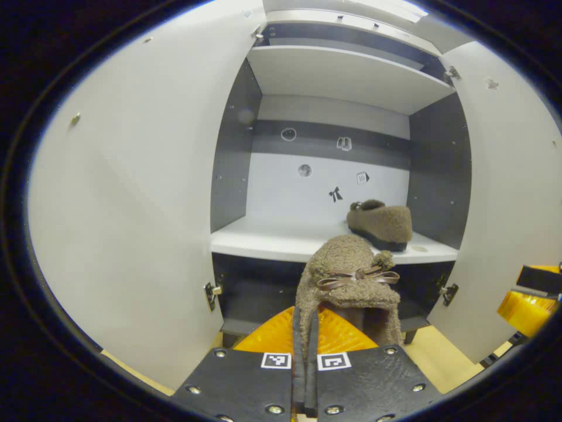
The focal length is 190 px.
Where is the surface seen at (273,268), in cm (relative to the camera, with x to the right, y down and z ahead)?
(-2.6, 19.5, 53.5)

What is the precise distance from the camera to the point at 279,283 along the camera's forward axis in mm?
470

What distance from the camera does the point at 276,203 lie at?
554 mm

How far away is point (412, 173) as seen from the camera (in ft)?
1.572

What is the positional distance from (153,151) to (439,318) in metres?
0.550

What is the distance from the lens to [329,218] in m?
0.549

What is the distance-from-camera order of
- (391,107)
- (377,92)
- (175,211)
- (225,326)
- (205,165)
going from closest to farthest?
(175,211) → (205,165) → (225,326) → (377,92) → (391,107)

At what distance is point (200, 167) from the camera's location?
0.225 meters

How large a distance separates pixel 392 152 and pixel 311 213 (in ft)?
1.141

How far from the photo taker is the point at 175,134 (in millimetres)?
157

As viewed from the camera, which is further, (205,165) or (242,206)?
(242,206)

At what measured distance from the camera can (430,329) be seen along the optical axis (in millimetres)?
304

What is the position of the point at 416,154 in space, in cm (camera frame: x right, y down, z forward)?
(41.9, -20.7, 45.0)

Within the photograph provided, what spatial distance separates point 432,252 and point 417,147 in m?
0.391

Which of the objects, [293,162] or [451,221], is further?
[293,162]

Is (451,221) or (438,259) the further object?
(451,221)

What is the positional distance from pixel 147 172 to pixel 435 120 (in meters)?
0.629

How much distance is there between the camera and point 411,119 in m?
0.451

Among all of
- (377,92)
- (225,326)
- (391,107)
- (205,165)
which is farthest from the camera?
(391,107)

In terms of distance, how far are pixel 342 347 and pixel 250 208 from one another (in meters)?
0.513

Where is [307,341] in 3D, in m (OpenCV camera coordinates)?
(0.014, 0.091, 0.088)

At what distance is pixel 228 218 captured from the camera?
1.331 ft

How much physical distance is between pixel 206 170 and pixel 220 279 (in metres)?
0.220
